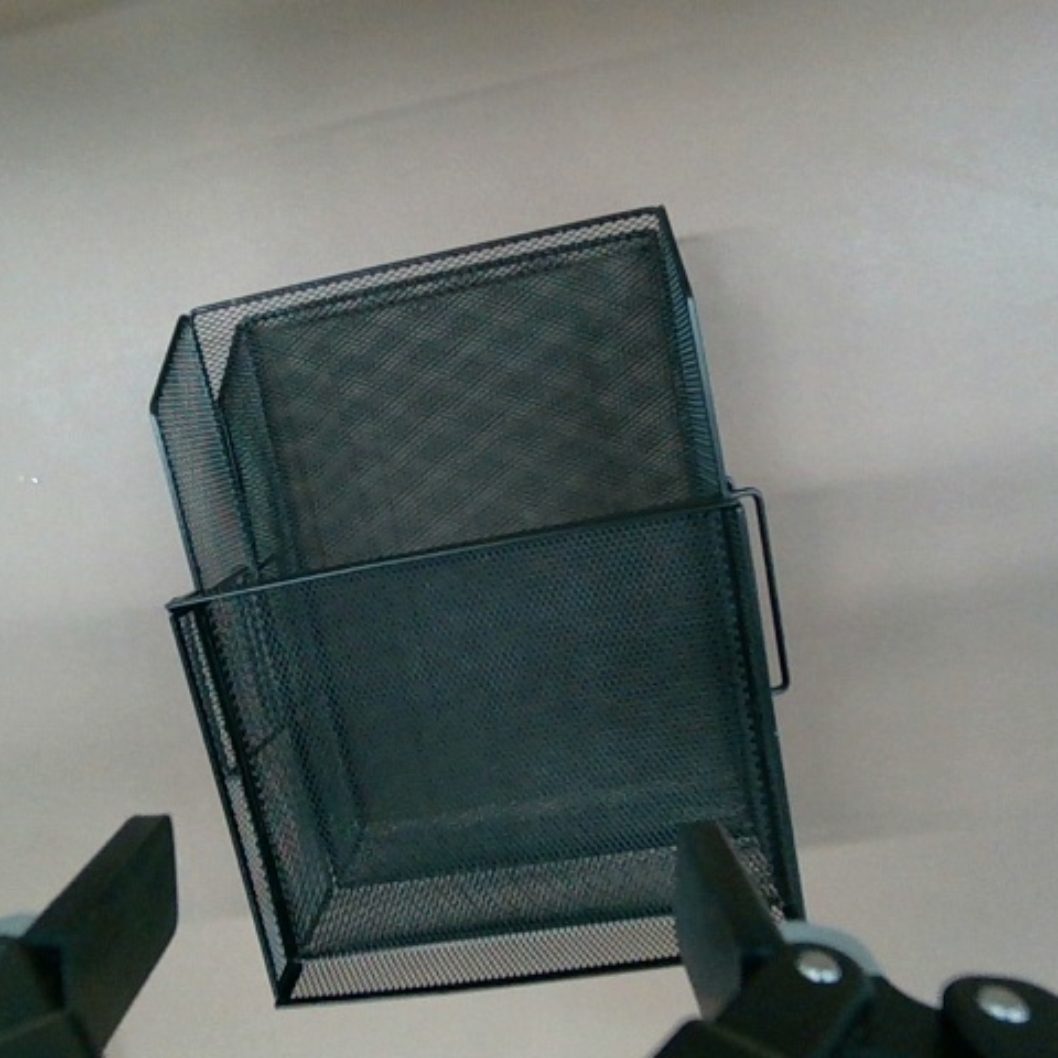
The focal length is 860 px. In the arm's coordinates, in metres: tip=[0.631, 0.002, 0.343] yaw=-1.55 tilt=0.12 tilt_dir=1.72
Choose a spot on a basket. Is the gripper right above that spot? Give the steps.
Basket: pixel (472, 629)
Going straight down, the gripper lands at: (533, 557)
Gap right in the image ≈ -0.037 m
Gap up in the image ≈ -0.043 m
Image right, in the arm's axes = (cos(yaw), sin(yaw)) = (cos(-1.55), sin(-1.55)) = (0.021, -1.000)
Image up, in the arm's axes = (-sin(yaw), cos(yaw)) = (1.000, 0.021)
Move = gap right × image right + gap up × image up = -0.037 × (0.021, -1.000) + (-0.043) × (1.000, 0.021) = (-0.044, 0.036) m
New position = tip + move = (0.631, 0.002) + (-0.044, 0.036) = (0.587, 0.038) m
Distance to move = √((-0.044)² + 0.036²) = 0.057 m
Lined up (within 0.02 m)? 0.057 ≥ 0.02, so no
